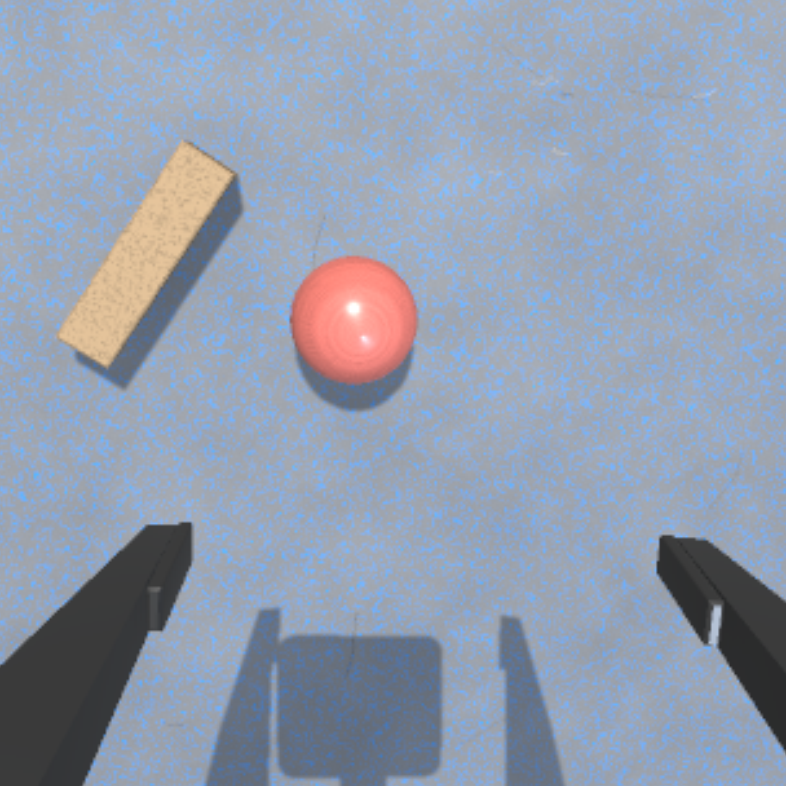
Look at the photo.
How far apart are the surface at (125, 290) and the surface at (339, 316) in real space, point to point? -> 2.6 inches
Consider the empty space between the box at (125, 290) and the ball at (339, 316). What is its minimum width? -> 1.4 inches
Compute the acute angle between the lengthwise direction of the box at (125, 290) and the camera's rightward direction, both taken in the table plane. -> 55 degrees
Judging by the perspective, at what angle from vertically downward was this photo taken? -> 18 degrees
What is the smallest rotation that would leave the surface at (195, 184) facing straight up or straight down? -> 0 degrees
